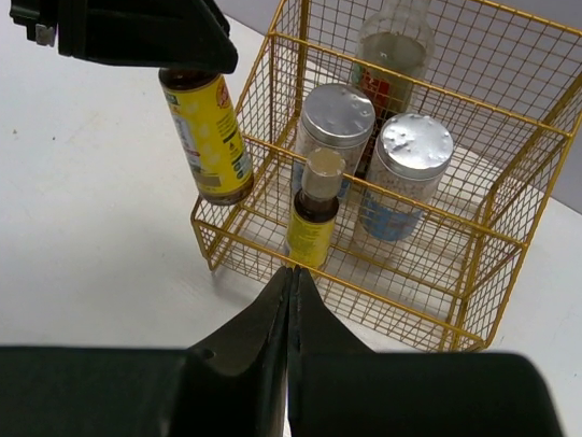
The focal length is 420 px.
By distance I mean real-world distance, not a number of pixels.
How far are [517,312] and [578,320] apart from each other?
0.220ft

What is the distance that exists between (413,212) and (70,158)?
1.369 ft

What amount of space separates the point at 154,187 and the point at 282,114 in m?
0.176

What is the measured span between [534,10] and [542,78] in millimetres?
70

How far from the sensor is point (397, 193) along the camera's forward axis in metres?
0.332

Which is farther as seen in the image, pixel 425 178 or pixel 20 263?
pixel 20 263

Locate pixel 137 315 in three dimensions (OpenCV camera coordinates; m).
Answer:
(-0.155, 0.098, 0.428)

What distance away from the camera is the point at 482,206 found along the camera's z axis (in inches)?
19.98

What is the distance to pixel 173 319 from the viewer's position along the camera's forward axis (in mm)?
428

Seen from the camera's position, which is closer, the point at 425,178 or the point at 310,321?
the point at 310,321

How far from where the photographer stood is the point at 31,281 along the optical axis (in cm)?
44.5

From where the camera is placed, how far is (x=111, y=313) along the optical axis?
1.408 ft

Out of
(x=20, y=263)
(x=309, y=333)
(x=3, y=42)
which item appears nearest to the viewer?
(x=309, y=333)

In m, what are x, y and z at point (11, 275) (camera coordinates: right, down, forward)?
(-0.292, 0.059, 0.448)

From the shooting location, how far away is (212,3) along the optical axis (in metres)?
0.251

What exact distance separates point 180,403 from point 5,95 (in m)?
0.681

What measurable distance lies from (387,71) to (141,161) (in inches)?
12.94

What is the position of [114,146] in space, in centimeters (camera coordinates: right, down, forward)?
(-22.0, -8.9, 53.9)

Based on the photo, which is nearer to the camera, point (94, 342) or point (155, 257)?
point (94, 342)

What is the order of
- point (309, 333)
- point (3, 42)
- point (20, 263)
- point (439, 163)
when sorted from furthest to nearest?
point (3, 42) → point (20, 263) → point (439, 163) → point (309, 333)

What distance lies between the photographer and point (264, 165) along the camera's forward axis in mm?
477

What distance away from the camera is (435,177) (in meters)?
0.314

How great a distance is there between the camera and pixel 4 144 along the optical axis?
0.535 metres
